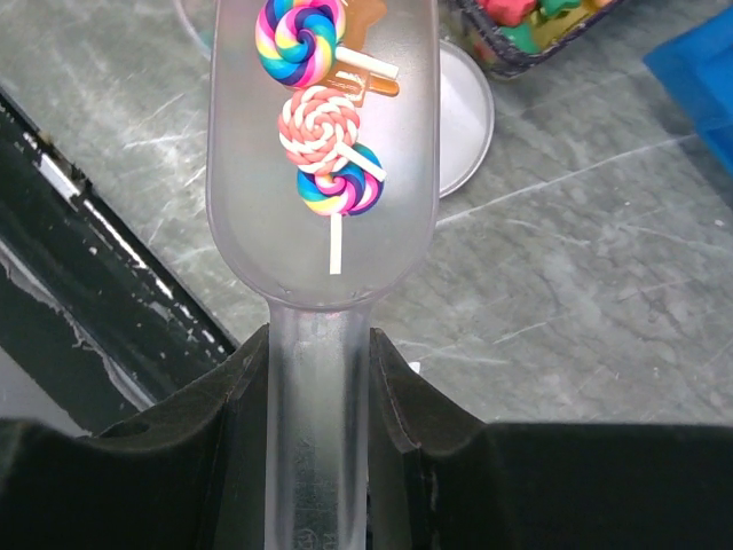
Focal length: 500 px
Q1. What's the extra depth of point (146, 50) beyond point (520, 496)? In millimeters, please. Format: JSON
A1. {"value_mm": 241}

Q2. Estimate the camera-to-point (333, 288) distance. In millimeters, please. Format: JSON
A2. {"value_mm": 126}

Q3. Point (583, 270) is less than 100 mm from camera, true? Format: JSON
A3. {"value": false}

